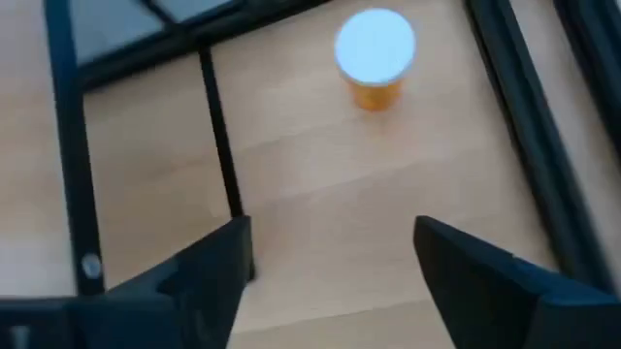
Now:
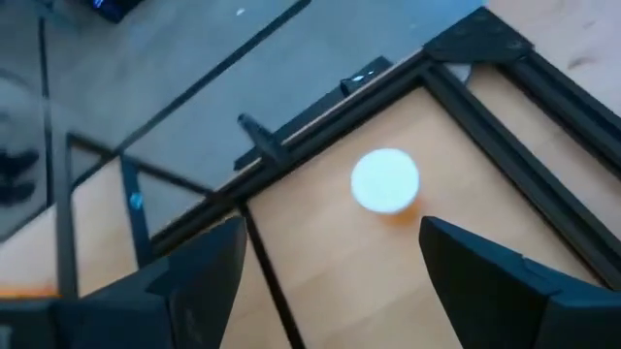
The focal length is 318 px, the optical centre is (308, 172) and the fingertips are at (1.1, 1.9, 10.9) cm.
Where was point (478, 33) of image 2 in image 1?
out of view
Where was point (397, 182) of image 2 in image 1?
[387, 50]
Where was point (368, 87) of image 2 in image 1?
out of view
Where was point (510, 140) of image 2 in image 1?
[518, 44]
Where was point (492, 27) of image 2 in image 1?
out of view
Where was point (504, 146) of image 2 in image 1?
[508, 50]
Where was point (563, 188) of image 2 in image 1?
[552, 124]
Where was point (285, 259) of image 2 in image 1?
[240, 119]
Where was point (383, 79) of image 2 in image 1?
out of view
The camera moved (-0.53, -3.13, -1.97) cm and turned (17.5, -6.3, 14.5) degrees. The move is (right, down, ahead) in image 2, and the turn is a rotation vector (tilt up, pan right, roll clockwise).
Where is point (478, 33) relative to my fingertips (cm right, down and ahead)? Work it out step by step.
Same point in image 1: out of view, so can't triangulate
Depth ~ 25.7 cm
Right of the camera ~ 14.0 cm
Down from the camera ~ -11.4 cm
Offset = (right, down, depth) - fingertips = (14.0, -11.4, 25.7) - (1.1, 1.9, 10.9) = (12.9, -13.3, 14.8) cm
Between the fingers? no
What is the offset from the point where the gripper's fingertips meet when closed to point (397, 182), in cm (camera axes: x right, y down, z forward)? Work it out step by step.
Same point in image 1: (387, 50)
Lens distortion: small
Without the rotation = (387, 50) rotated by (-17.5, 6.3, -14.5) degrees = (398, 131)
Disparity in y = 131 - 182 = -51 px
Pixels from centre = 131 - 172 = -41 px
Depth = (focal length * move down - pixels from centre * move ahead) / disparity = (318 * (-3.13) - (-41) * (-1.97)) / (-51) = (-995.34 - 80.77) / (-51) = -1076.11 / (-51) = 21.1 cm
Right of the camera = (x - centre x) * depth / focal length = (397 - 308) * 21.1 / 318 = 5.9 cm
Down from the camera = (y - centre y) * depth / focal length = (182 - 172) * 21.1 / 318 = 0.7 cm
Offset = (right, down, depth) - fingertips = (5.9, 0.7, 21.1) - (1.1, 1.9, 10.9) = (4.8, -1.2, 10.2) cm
Between the fingers? no
